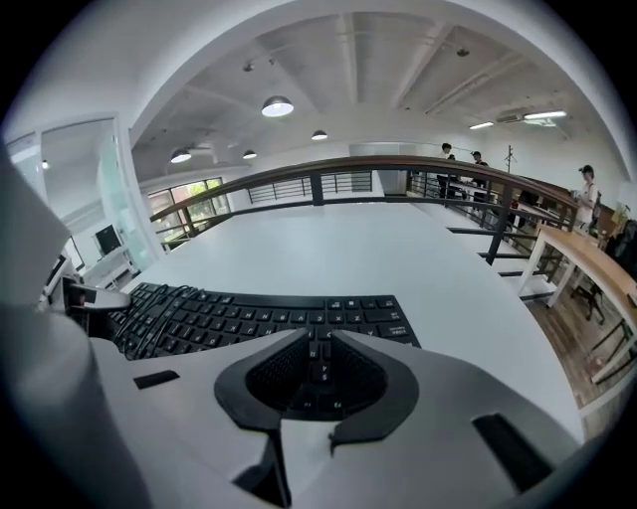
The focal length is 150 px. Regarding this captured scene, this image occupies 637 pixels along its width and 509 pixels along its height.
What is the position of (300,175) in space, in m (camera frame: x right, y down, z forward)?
(-0.103, -0.447, 0.767)

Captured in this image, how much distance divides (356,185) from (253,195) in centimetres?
462.3

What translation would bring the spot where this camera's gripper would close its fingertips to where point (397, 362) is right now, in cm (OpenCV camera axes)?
(4.4, -0.3, -4.9)

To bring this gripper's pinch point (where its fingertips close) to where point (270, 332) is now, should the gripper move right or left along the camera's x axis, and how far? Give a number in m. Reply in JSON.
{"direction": "left", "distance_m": 0.044}

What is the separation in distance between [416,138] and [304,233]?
275.87 inches

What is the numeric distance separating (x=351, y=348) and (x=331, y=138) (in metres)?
6.866

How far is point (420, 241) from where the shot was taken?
308mm

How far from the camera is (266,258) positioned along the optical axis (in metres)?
0.314

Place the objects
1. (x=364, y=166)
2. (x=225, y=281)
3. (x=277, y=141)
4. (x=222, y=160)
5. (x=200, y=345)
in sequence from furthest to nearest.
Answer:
(x=277, y=141) > (x=222, y=160) > (x=364, y=166) > (x=225, y=281) > (x=200, y=345)

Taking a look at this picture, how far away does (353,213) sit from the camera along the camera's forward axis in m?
0.550

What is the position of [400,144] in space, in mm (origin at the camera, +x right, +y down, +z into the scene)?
(3192, -4368, 4639)

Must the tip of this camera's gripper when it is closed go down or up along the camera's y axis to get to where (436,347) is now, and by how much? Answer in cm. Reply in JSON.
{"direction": "down", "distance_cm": 3.9}

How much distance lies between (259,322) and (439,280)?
25.5 centimetres

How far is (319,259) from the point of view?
287 millimetres

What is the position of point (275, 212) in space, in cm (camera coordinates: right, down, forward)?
(-22.7, -23.1, 75.3)

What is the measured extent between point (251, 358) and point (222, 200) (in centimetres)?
749.4

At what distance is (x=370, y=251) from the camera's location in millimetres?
295

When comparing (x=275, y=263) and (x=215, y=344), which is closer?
(x=215, y=344)

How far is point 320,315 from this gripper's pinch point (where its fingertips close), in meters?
0.048

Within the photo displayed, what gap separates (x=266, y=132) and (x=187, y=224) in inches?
214.80

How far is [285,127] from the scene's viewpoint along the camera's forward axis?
14.650ft

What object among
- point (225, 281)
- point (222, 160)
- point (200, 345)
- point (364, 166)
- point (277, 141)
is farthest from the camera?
point (277, 141)

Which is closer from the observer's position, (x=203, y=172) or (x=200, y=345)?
(x=200, y=345)

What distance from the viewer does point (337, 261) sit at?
0.901 ft

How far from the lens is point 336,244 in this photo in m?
0.338

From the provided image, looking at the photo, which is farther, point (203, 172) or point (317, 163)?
point (203, 172)

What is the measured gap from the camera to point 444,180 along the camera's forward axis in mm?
2967
